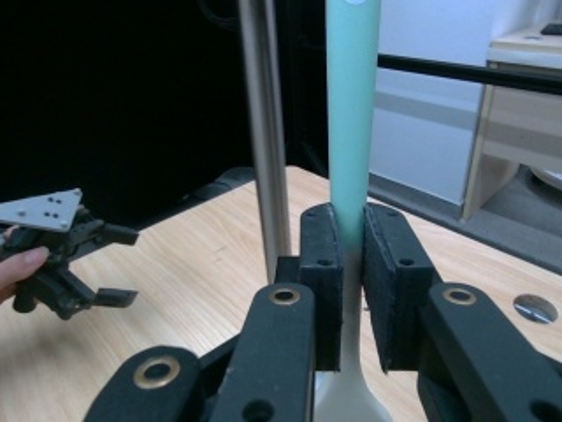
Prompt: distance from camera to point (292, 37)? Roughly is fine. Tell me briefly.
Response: The depth of point (292, 37) is 150 centimetres.

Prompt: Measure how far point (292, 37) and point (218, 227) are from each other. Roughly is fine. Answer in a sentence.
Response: The segment joining point (292, 37) and point (218, 227) has a length of 111 centimetres.

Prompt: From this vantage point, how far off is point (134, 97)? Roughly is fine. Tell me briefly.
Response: From the lens, point (134, 97) is about 133 centimetres away.

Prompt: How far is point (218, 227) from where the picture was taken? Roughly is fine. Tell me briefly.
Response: From the lens, point (218, 227) is about 66 centimetres away.

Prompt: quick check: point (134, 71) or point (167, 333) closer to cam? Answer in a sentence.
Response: Of point (134, 71) and point (167, 333), the one in front from the camera's view is point (167, 333).

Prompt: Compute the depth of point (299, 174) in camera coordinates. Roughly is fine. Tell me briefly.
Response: The picture puts point (299, 174) at a depth of 81 centimetres.

